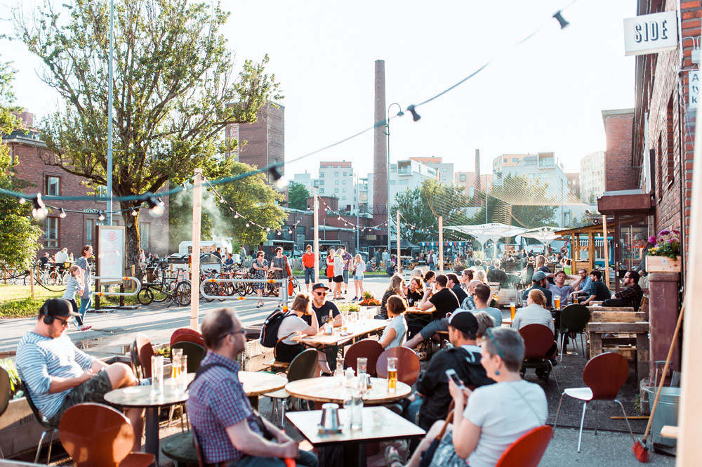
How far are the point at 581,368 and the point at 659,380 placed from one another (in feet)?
10.4

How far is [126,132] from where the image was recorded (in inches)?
791

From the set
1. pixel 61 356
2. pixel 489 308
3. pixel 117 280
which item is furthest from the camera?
pixel 117 280

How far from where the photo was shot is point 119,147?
20031mm

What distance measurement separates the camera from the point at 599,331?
7633 mm

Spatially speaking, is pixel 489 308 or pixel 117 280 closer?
pixel 489 308

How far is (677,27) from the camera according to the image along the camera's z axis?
703 cm

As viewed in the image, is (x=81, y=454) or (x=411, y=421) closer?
(x=81, y=454)

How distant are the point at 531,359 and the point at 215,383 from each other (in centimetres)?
543

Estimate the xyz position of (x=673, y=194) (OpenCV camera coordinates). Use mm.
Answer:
(4825, -578, 8703)

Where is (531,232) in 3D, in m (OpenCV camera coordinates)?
(10.81, -0.08, 34.94)

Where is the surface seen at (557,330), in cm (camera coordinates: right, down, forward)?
(352, 165, 991)

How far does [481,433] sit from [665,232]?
4991 millimetres

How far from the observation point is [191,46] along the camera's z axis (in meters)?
20.2

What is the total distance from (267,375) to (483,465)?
262cm

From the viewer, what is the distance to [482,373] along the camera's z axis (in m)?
4.11

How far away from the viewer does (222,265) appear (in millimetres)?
22594

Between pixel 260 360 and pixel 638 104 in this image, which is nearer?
pixel 260 360

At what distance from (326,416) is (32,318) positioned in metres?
13.7

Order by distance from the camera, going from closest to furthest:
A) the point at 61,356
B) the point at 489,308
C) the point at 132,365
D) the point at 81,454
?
the point at 81,454, the point at 61,356, the point at 132,365, the point at 489,308

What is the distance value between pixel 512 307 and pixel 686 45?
4.91 meters

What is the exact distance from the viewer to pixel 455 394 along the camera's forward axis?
10.9 ft

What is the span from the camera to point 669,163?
9422 millimetres
